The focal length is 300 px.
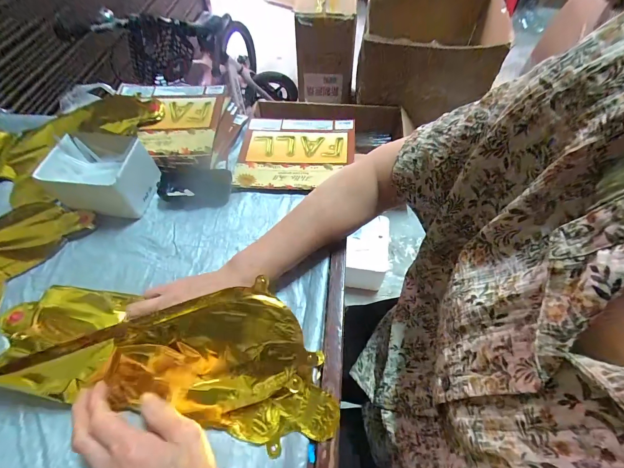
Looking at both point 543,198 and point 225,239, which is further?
point 225,239

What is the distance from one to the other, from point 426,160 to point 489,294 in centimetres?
14.7

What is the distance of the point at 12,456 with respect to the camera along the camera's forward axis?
0.309 metres

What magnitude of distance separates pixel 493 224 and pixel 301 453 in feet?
0.912

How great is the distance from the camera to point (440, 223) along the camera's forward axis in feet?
1.061

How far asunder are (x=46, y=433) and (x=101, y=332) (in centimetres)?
14.3

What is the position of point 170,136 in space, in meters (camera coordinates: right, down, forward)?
(-0.235, -0.161, 0.498)

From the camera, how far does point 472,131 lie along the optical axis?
27.7 centimetres

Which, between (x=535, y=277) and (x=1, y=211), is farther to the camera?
(x=1, y=211)

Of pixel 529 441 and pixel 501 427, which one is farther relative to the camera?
pixel 501 427

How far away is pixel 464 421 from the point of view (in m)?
0.232

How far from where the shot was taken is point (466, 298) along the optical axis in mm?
267

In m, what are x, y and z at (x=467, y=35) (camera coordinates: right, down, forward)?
(0.766, -0.980, 1.482)

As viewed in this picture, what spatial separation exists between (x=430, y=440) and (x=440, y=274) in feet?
0.586

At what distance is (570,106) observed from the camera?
0.210m

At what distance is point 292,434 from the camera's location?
0.990 ft

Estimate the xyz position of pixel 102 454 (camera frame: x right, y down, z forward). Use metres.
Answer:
(-0.179, 0.188, 0.256)

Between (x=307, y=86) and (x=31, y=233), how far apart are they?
1282mm

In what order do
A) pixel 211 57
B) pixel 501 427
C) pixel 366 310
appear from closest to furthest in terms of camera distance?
pixel 501 427
pixel 366 310
pixel 211 57

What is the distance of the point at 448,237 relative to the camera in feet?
1.076

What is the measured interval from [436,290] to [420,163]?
16.2 centimetres

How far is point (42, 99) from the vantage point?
0.975 metres

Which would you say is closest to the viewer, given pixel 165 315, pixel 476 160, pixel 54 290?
pixel 476 160
